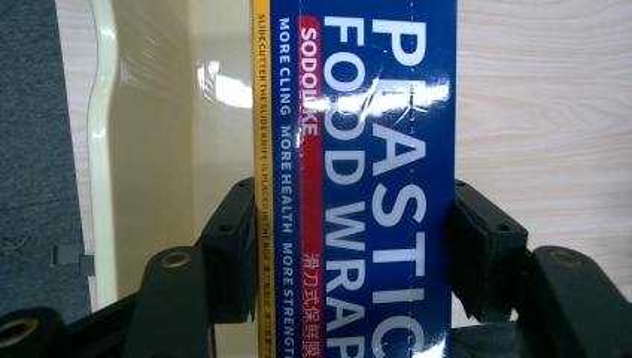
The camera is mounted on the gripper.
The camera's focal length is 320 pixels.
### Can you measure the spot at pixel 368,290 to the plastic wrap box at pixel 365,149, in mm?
37 millimeters

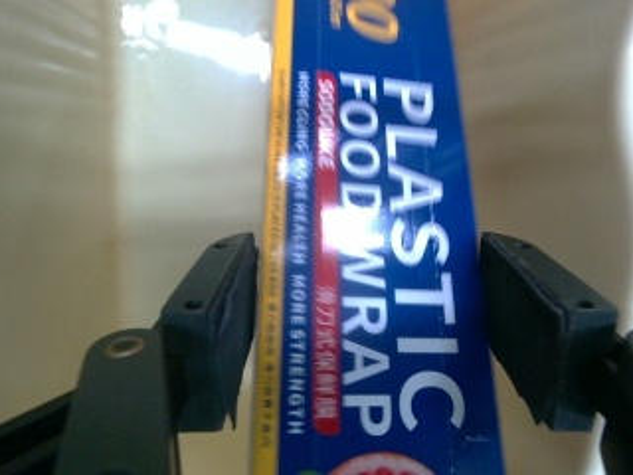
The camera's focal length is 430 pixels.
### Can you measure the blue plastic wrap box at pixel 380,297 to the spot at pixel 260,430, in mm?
35 millimeters

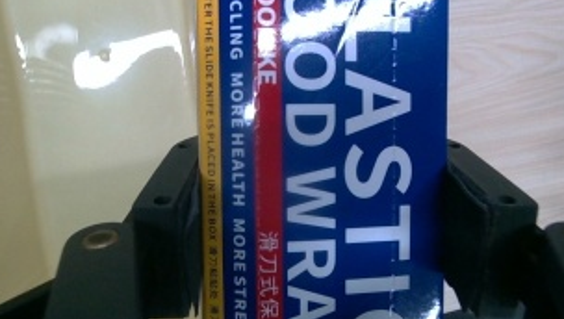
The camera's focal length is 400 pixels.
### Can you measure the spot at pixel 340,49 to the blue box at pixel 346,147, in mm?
20 millimeters

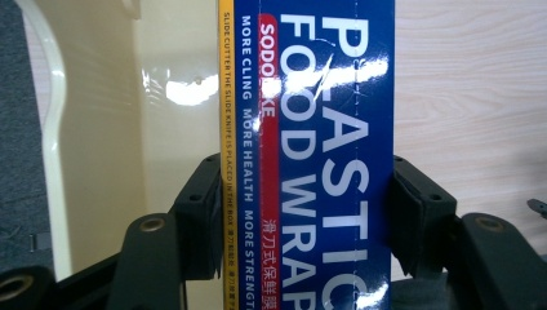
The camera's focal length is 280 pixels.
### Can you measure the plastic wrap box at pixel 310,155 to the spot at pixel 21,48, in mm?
1237 millimeters

